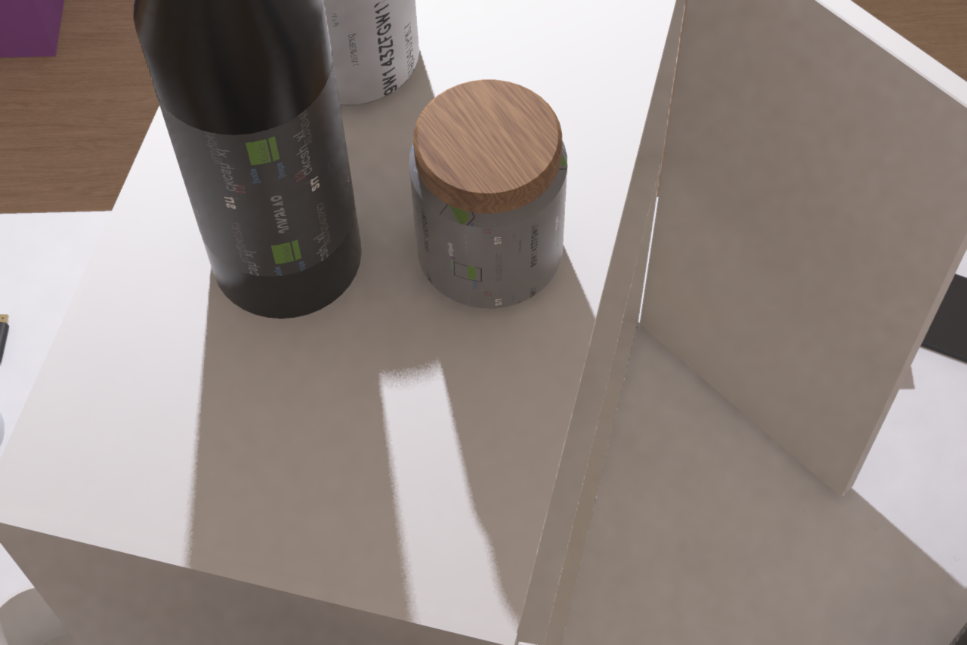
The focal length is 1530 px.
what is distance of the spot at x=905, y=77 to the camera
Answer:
83.7 cm.
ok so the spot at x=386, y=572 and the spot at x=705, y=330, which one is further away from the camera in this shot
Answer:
The spot at x=705, y=330.
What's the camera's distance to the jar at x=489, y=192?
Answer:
67.2 cm.
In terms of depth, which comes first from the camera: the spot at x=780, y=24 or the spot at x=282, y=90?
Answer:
The spot at x=282, y=90.
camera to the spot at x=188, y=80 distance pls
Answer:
59.8 cm.
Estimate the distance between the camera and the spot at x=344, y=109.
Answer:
81.9 cm.
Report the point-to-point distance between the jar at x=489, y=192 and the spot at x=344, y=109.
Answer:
17.5 cm.
